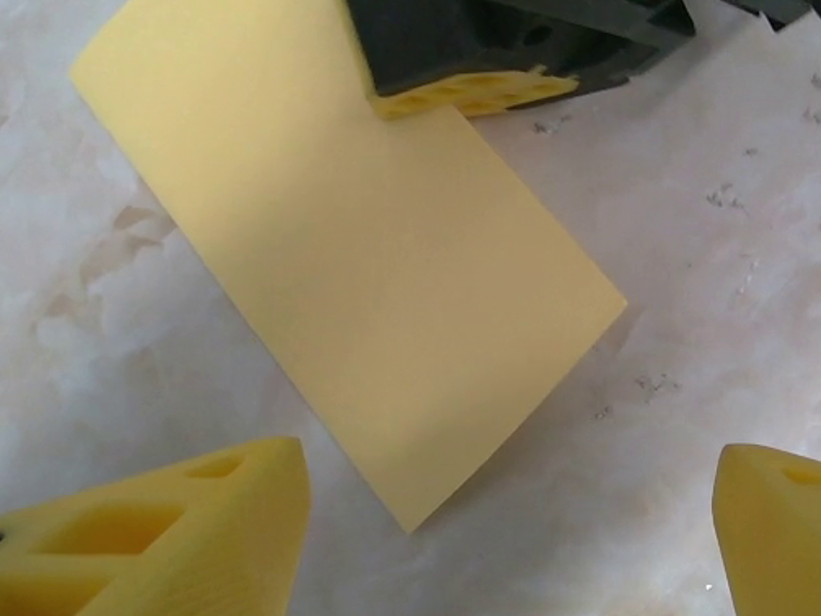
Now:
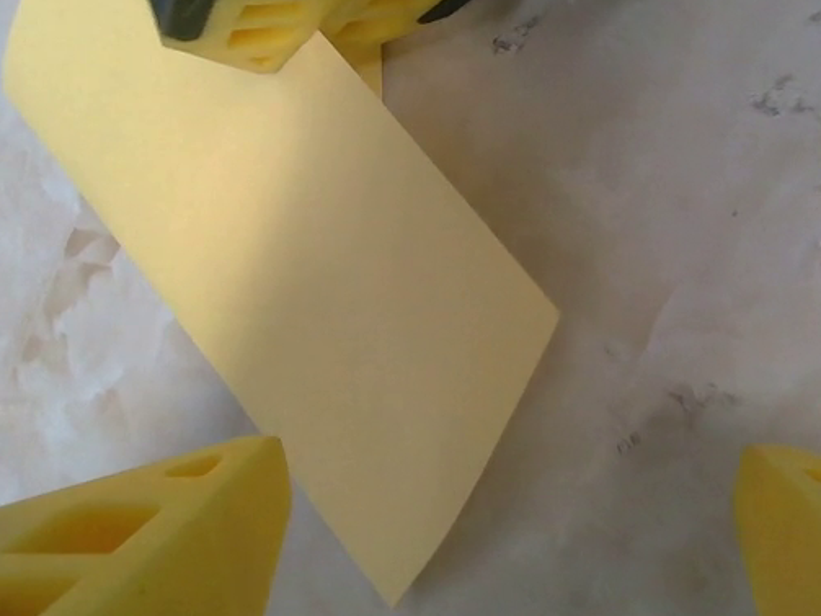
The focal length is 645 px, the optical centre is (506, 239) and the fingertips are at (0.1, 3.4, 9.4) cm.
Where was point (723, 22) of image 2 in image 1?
[694, 144]
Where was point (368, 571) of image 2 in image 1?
[390, 506]
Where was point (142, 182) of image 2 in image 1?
[223, 177]
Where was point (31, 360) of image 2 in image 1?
[57, 316]
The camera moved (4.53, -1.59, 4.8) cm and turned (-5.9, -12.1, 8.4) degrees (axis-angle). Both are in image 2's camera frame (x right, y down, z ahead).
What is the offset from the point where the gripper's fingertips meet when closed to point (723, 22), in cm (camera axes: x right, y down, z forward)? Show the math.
Match in image 1: (694, 144)
Lens distortion: small
With the camera's turn undone = (694, 144) rotated by (5.9, 12.1, -8.4) degrees = (837, 23)
Parallax in x = 837 - 723 = 114 px
Pixels from centre = 837 - 506 = 331 px
Depth = (focal length × move right - pixels from centre × move ahead) / parallax = (645 × 4.53 - 331 × 4.8) / 114 = (2921.85 - 1588.8) / 114 = 1333.05 / 114 = 11.7 cm
Right of the camera = (x - centre x) × depth / focal length = (723 - 506) × 11.7 / 645 = 3.9 cm
Down from the camera = (y - centre y) × depth / focal length = (22 - 239) × 11.7 / 645 = -3.9 cm
Offset = (right, down, depth) - fingertips = (3.9, -3.9, 11.7) - (0.1, 3.4, 9.4) = (3.8, -7.3, 2.3) cm
If I closed now, would that point be between the fingertips? no
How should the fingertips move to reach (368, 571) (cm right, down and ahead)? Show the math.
Match in image 1: (390, 506)
Lens distortion: small
With the camera's turn undone = (390, 506) rotated by (5.9, 12.1, -8.4) degrees = (562, 433)
Parallax in x = 562 - 368 = 194 px
Pixels from centre = 562 - 506 = 56 px
Depth = (focal length × move right - pixels from centre × move ahead) / parallax = (645 × 4.53 - 56 × 4.8) / 194 = (2921.85 - 268.8) / 194 = 2653.05 / 194 = 13.7 cm
Right of the camera = (x - centre x) × depth / focal length = (368 - 506) × 13.7 / 645 = -2.9 cm
Down from the camera = (y - centre y) × depth / focal length = (571 - 239) × 13.7 / 645 = 7.1 cm
Offset = (right, down, depth) - fingertips = (-2.9, 7.1, 13.7) - (0.1, 3.4, 9.4) = (-3.0, 3.7, 4.3) cm
If I closed now, would that point be between the fingertips? no
